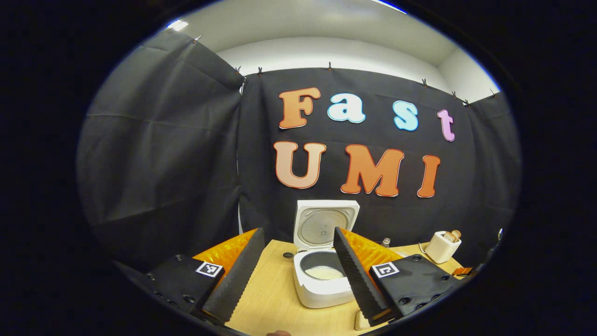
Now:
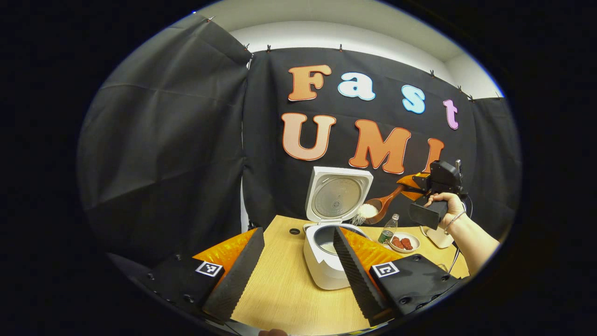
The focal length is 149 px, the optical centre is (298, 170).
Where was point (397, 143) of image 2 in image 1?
[390, 165]
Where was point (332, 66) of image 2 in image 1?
[321, 89]
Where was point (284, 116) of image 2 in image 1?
[276, 145]
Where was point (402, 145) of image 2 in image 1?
[395, 167]
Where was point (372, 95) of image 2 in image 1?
[362, 117]
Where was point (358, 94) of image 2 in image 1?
[348, 117]
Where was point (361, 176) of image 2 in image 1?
[346, 207]
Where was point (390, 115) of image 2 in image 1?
[381, 136]
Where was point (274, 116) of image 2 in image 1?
[267, 144]
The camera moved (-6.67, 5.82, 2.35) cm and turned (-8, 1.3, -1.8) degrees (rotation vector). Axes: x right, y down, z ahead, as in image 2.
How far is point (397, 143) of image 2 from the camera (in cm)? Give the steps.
Same point in image 1: (390, 165)
Lens distortion: too large to triangulate
Depth ≈ 73.4 cm
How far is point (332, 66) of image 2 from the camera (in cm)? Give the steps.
Same point in image 1: (321, 89)
Lens distortion: too large to triangulate
Depth ≈ 73.5 cm
